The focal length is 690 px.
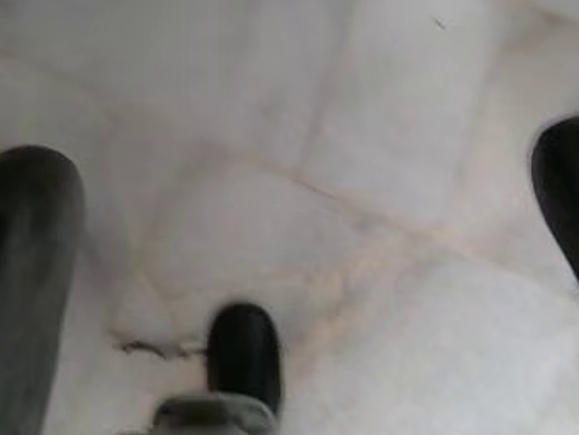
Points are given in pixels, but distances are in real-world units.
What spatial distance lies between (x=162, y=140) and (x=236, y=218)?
10.8 cm

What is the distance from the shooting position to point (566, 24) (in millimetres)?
689

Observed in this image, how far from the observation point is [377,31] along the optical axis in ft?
2.241

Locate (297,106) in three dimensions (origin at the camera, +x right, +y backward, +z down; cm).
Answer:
(0.8, -67.6, -11.0)

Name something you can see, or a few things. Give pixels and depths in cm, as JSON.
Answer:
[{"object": "tiled floor", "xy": [269, 28], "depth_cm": 68.4}]

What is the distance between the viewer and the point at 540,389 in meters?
0.664

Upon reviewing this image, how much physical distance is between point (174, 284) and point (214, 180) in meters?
0.108

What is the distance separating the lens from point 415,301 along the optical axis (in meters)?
0.665

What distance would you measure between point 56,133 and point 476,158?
41.7 cm

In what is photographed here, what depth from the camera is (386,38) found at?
2.239ft

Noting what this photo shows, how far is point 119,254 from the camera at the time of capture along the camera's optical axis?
2.171 ft

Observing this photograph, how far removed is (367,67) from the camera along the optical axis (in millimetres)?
680

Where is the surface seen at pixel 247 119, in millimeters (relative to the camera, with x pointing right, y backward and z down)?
(-43, -675, -97)

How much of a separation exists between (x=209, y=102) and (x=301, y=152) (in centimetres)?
10.4

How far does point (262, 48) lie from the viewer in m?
0.681
